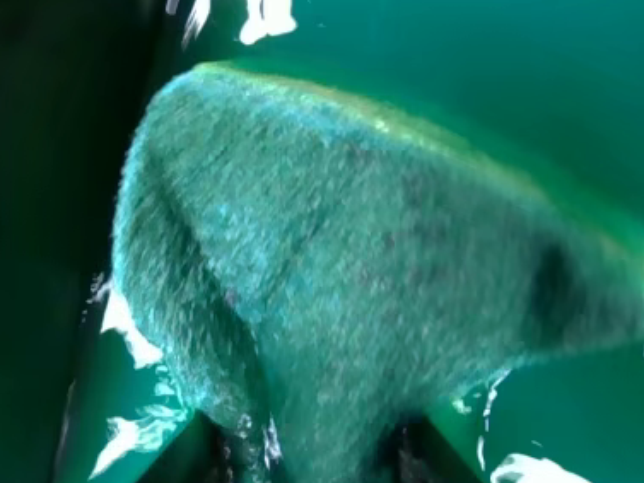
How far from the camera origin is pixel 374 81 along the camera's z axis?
9.0cm

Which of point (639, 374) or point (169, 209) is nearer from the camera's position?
point (169, 209)

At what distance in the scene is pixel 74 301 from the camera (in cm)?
10.6

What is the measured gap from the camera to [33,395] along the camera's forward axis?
106 millimetres

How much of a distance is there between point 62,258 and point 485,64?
0.077 meters

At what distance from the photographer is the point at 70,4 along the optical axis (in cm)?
7.0

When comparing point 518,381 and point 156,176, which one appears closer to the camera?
point 156,176

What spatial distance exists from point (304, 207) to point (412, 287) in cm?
1.7

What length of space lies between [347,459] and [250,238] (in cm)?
3.3

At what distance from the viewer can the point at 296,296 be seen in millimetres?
72

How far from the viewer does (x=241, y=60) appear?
9.3cm

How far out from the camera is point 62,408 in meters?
0.121

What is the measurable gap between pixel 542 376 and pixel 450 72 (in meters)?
0.055

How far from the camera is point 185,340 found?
77 mm

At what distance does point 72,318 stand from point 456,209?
0.080 m

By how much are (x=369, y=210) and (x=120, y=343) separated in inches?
2.84

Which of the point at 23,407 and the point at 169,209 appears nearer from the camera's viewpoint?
the point at 169,209

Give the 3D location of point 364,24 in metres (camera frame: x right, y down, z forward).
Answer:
(0.007, -0.034, 0.088)

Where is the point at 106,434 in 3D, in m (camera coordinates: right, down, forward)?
(-0.049, 0.044, 0.125)

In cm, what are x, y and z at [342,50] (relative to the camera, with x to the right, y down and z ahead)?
(0.3, -3.1, 9.0)

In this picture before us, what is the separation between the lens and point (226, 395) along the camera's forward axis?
0.077 metres
